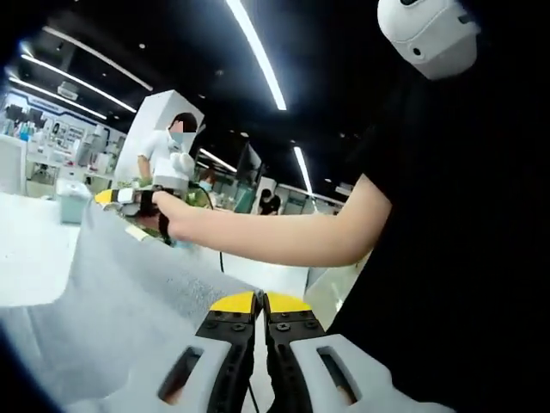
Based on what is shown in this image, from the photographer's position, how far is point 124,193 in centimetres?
22.0

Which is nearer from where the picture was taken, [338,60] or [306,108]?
[338,60]

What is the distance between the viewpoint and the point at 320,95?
7.419ft

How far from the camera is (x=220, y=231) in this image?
24.2cm

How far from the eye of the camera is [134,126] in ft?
8.975

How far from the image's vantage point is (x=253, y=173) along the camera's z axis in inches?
78.61

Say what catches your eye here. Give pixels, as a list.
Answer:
- grey towel (121, 292)
- white table (30, 249)

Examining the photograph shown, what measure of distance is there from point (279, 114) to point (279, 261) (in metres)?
3.334

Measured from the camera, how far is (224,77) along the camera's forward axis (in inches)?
92.09

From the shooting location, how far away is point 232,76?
7.460ft

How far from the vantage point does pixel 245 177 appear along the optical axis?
6.048 ft

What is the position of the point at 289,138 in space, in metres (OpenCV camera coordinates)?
(0.481, -1.539, 3.777)

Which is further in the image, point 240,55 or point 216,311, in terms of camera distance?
point 240,55

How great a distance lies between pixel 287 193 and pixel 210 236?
573.9 centimetres

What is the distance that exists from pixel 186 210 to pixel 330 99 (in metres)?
2.844

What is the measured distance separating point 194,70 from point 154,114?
43.23 inches

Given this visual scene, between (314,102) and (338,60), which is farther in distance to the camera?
(314,102)

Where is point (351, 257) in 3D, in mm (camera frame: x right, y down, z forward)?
(122, 70, 236)
